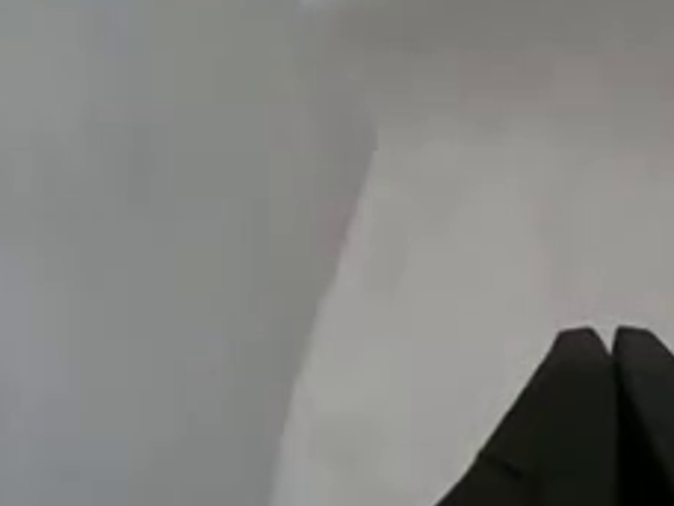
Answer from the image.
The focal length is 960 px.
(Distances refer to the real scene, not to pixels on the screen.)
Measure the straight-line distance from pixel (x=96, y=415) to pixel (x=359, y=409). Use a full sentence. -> A string stretched from pixel (x=96, y=415) to pixel (x=359, y=409) would measure 0.075 meters.
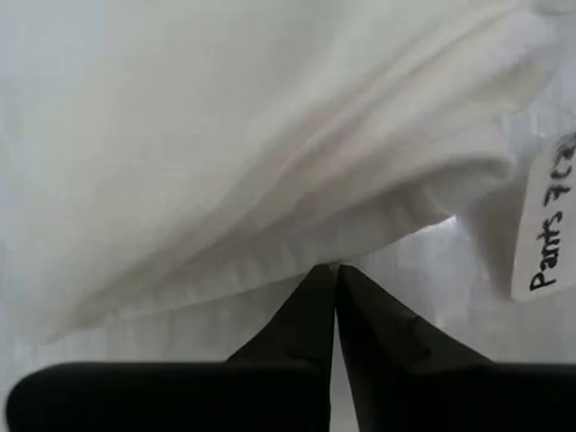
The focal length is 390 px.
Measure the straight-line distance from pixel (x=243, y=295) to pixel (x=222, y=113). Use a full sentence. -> A string stretched from pixel (x=243, y=295) to pixel (x=222, y=113) would measure 0.053 meters.
